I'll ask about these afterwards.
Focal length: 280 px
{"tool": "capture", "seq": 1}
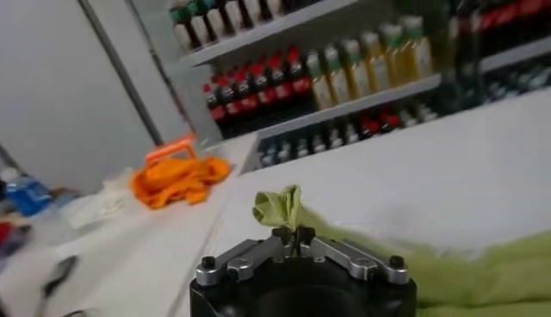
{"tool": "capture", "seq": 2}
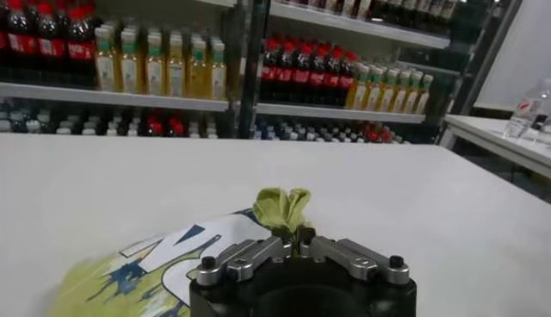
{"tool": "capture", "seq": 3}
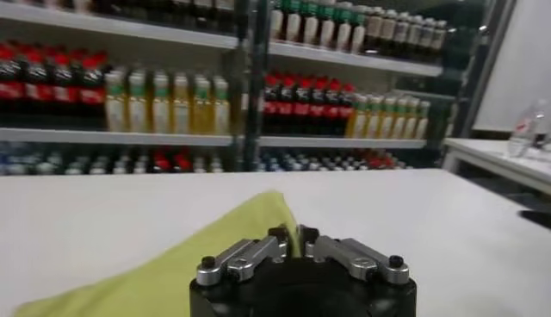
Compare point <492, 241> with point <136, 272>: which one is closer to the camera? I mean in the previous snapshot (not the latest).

Point <136, 272>.

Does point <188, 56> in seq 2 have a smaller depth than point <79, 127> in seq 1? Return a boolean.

True

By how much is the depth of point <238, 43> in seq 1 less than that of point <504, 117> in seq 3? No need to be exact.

162 centimetres.

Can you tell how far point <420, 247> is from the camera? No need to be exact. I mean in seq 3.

45 centimetres.

